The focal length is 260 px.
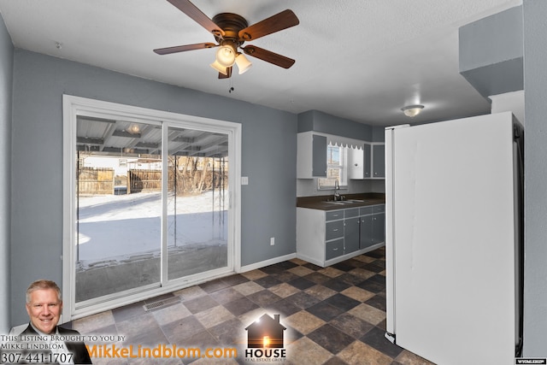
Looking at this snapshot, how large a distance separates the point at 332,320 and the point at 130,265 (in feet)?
8.65

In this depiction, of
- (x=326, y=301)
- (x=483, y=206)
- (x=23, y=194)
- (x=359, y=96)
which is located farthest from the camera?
(x=359, y=96)

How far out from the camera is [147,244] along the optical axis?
10.6 ft

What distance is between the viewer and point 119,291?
302 cm

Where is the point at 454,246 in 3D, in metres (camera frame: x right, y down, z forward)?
(1.31, 0.47, 1.91)

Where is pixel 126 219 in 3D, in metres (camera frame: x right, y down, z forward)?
(-1.72, 0.43, 3.07)

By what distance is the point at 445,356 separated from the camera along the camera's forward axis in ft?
6.37

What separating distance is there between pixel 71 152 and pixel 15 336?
1975 mm

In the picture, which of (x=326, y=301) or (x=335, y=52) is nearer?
(x=335, y=52)

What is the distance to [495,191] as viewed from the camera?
173 centimetres

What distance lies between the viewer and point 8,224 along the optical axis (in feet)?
7.06

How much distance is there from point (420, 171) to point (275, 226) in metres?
2.62

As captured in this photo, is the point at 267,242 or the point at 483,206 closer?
the point at 483,206

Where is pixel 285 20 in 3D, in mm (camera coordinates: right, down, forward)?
(67, -937, 1516)

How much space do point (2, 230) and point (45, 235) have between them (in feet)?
1.71

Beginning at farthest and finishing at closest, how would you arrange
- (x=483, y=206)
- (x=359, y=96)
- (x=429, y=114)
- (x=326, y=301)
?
(x=429, y=114) > (x=359, y=96) > (x=326, y=301) > (x=483, y=206)

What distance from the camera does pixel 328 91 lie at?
3521 millimetres

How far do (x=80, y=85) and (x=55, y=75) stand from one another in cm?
20

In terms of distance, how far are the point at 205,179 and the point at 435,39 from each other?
2946 millimetres

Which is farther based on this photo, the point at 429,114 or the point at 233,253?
the point at 429,114

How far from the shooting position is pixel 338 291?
10.7 feet

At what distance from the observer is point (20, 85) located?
2303 millimetres

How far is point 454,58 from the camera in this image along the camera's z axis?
2.48 metres
